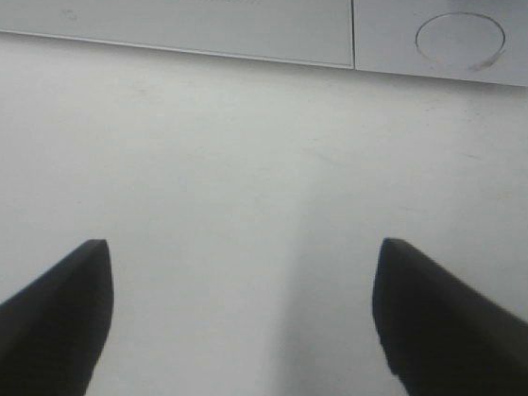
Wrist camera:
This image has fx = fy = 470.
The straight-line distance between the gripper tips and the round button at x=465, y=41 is 6.2 inches.
